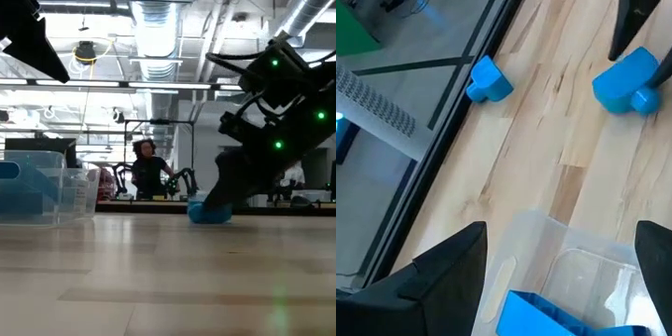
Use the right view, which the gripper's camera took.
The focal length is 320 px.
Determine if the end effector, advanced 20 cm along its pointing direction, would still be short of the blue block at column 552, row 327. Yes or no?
no
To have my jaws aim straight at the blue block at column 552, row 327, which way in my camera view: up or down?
down
